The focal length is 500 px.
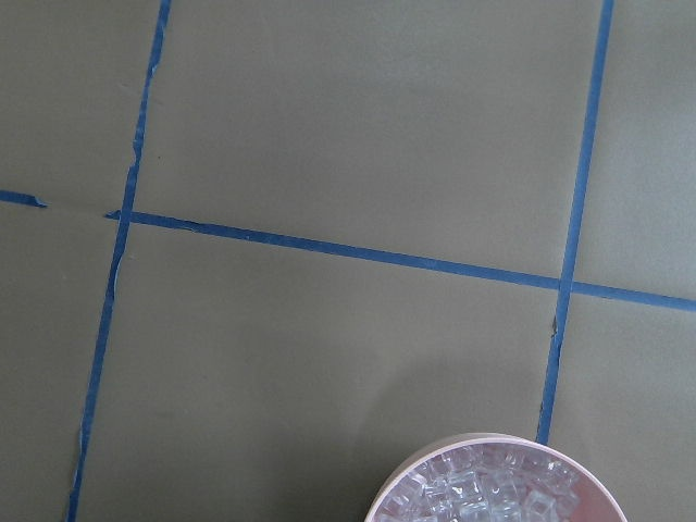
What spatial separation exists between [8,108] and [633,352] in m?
0.62

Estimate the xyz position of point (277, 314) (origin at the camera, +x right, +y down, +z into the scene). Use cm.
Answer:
(-6.5, 5.0, 45.7)

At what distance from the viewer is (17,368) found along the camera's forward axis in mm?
459

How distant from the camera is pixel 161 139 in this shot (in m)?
0.46

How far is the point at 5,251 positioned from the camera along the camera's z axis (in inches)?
18.23

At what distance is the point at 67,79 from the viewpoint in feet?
1.53

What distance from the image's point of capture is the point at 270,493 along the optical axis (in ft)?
1.48

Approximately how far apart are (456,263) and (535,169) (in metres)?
0.11

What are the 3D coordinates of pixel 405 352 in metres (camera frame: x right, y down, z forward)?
(0.050, 0.084, 0.453)

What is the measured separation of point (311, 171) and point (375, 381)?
19.9 centimetres

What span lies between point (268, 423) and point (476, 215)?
266 millimetres

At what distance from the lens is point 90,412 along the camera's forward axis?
45.7 centimetres

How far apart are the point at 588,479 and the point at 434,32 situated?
390 millimetres

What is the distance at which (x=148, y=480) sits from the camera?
454 millimetres

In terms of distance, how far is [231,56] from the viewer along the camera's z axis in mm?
465

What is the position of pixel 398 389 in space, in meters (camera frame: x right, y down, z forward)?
(0.044, 0.118, 0.452)

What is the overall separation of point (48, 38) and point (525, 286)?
0.50m

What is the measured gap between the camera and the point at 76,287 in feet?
1.51
